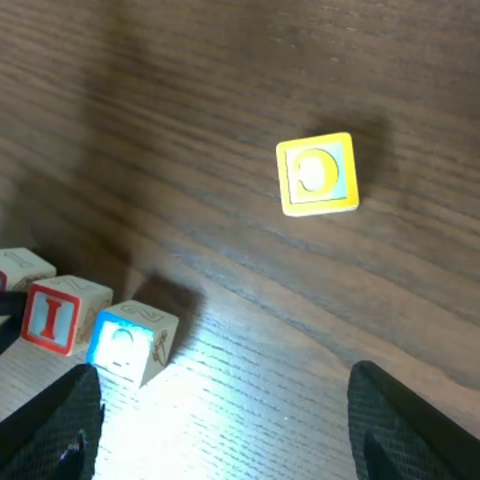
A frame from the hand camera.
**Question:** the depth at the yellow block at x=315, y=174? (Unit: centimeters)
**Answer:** The yellow block at x=315, y=174 sits 17.1 centimeters from the camera.

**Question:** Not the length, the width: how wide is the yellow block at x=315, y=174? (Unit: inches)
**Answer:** In reality, the yellow block at x=315, y=174 is 1.2 inches wide.

